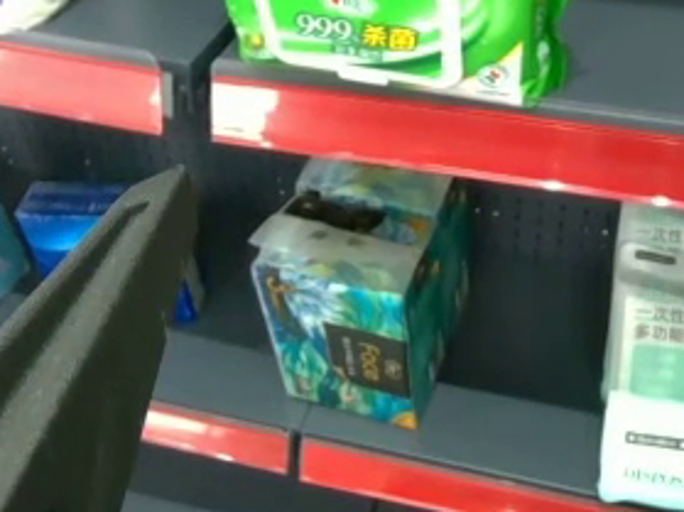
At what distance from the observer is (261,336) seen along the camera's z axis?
2.778ft

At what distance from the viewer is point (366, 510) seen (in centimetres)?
105.7

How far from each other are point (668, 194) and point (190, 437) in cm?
52.3

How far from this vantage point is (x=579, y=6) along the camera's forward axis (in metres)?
0.512

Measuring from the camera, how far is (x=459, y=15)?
0.393m

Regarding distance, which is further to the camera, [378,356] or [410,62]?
[378,356]

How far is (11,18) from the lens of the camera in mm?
519

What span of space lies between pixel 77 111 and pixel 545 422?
479mm

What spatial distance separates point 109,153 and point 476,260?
0.427 meters

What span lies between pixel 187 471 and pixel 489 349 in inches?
20.27

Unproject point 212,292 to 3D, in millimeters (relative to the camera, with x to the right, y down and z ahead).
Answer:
(-135, 39, 905)

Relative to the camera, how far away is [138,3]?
0.542 metres

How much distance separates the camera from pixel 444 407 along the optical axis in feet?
2.486

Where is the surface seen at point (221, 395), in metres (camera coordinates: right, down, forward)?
(-0.109, 0.132, 0.793)

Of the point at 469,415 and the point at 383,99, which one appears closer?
the point at 383,99

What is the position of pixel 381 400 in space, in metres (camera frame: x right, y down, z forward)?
(0.038, 0.128, 0.726)

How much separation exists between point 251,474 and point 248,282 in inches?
13.15

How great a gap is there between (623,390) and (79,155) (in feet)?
2.120

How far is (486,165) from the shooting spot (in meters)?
0.448

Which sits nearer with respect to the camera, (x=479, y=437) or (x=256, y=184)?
(x=479, y=437)

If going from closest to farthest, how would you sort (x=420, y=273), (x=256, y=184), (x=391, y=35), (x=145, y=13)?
(x=391, y=35), (x=145, y=13), (x=420, y=273), (x=256, y=184)

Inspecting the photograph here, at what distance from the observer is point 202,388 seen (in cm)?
80.4

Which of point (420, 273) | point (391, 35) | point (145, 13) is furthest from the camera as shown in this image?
point (420, 273)
